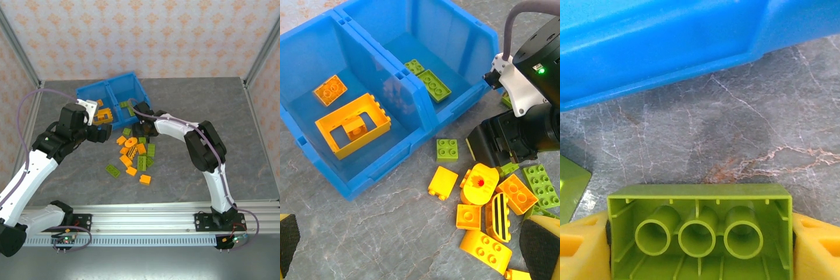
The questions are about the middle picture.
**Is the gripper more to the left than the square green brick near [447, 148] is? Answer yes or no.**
yes

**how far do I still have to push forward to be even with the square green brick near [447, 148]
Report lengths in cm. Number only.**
24.5

